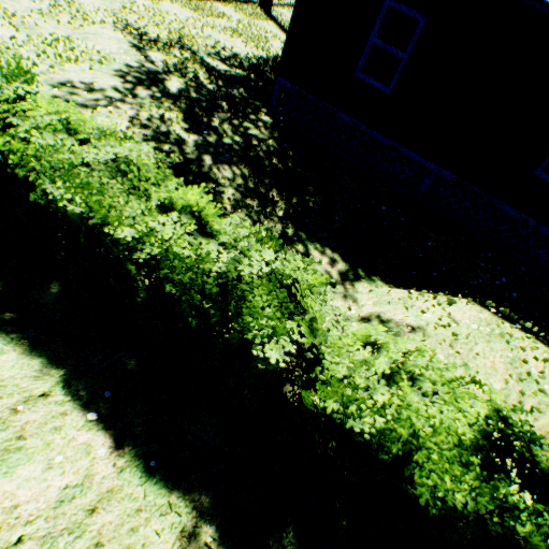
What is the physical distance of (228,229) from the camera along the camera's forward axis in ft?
12.0

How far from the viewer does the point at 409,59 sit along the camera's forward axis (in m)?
8.35

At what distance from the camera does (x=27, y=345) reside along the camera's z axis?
3.92 meters

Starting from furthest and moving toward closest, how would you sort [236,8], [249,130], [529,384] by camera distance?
[236,8] > [249,130] > [529,384]

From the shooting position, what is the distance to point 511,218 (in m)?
8.89

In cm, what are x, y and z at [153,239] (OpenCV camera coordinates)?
(-115, -32, 341)

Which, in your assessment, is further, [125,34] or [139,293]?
[125,34]

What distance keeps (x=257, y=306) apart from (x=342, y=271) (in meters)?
3.84

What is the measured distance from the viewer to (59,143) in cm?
427

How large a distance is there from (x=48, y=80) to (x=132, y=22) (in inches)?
243

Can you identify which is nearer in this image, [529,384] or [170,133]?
[529,384]

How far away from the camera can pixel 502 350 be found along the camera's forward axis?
18.3 ft

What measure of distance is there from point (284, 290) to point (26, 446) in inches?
111

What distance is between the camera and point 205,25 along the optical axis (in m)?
15.4

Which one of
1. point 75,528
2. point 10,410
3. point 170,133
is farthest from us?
point 170,133

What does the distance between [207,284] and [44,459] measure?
7.29ft

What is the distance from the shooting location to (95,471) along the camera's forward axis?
10.6 feet

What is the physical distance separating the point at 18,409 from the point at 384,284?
230 inches

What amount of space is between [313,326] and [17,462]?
2.89 m

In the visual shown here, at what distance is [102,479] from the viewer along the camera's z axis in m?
3.21

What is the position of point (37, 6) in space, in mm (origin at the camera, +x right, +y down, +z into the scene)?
(-6813, -7661, 11019)

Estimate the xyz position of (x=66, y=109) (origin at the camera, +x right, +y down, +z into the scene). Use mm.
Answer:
(-2401, -1894, 4307)

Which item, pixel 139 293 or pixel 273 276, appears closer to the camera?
pixel 273 276
